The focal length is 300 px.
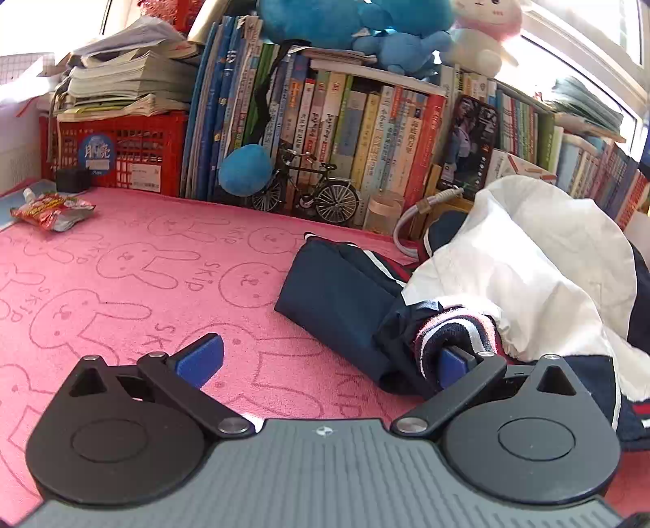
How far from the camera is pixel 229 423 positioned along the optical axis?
6.1 centimetres

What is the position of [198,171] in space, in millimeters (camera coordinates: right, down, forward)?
(-185, -134, 407)

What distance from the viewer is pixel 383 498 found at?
0.127 feet

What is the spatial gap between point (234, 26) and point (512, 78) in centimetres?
45.8

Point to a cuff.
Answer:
(458, 329)

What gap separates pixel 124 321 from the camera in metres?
0.196

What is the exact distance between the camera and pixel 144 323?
202 millimetres

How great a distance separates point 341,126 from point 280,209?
0.514 ft

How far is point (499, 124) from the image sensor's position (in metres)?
0.408

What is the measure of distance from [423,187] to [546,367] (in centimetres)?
37.9

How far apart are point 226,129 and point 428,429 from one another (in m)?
0.429

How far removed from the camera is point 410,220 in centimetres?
43.3

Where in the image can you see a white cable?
[422, 207]

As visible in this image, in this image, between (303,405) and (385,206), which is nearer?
(303,405)

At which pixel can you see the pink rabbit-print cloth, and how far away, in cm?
[122,284], 22.9 cm

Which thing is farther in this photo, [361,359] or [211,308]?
[211,308]

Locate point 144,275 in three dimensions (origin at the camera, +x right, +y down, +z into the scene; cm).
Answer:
(-16.9, 1.2, 25.1)

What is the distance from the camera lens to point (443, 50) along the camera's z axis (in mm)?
342

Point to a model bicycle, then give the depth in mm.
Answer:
(312, 195), 441 mm

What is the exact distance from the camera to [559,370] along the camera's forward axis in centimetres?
7.0

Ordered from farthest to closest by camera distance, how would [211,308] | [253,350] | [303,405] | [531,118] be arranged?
[531,118], [211,308], [253,350], [303,405]
